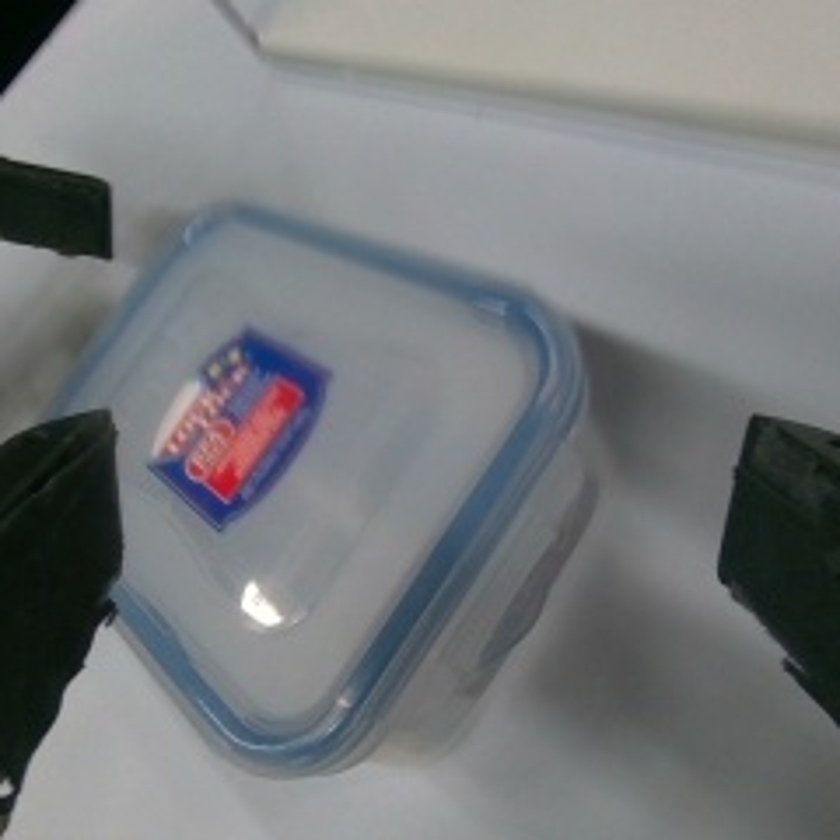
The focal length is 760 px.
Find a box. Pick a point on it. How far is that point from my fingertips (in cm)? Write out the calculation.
Where the fingertips would meet: pixel (405, 463), depth ≈ 11.2 cm
Box: pixel (341, 488), depth ≈ 13.2 cm
Forward = object depth - fingertip depth = 13.2 - 11.2 = 2.0 cm
Right of the fingertips ≈ -1.0 cm
Down from the fingertips ≈ 0.5 cm
Distance = sqrt(forward^2 + right^2 + down^2) = sqrt(2.0^2 + (-1.0)^2 + 0.5^2) = 2.3 cm
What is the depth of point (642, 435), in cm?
16.0
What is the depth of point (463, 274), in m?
0.141
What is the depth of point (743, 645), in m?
0.134
